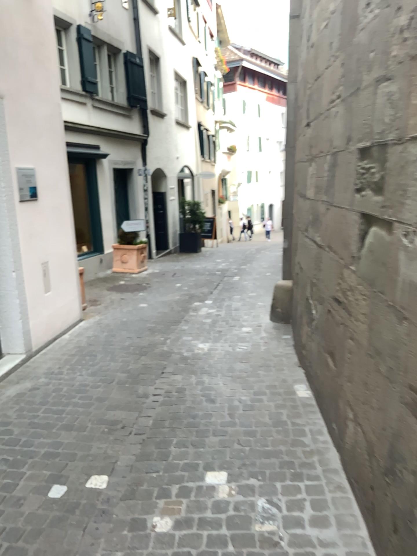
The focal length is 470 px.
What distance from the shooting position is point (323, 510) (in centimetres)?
215

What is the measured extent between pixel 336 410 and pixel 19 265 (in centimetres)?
292

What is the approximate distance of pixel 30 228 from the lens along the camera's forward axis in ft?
14.1

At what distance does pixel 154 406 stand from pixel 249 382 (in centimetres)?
79

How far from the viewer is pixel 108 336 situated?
4.99 meters

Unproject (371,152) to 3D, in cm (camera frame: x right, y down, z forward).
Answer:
(76, -56, 218)

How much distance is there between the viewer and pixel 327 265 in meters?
2.96

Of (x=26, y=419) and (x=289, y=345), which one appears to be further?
(x=289, y=345)

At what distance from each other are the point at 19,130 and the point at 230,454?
10.5 feet

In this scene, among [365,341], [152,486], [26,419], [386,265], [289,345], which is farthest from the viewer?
[289,345]

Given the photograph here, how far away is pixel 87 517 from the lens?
221 centimetres

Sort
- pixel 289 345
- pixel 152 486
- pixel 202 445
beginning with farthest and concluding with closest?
pixel 289 345, pixel 202 445, pixel 152 486

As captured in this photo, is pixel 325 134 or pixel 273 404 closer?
pixel 325 134

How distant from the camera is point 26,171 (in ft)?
13.8

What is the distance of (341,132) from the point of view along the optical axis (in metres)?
2.50

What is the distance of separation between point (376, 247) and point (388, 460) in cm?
80

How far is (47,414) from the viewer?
3.24 meters

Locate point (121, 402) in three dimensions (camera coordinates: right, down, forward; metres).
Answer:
(-0.63, 0.95, 3.41)

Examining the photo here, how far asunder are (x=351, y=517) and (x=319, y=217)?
182 centimetres

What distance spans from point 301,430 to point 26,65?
12.4ft

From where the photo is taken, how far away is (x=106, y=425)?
3082mm

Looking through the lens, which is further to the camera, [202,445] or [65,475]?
[202,445]

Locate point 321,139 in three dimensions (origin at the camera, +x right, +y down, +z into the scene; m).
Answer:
(0.74, -0.86, 3.04)
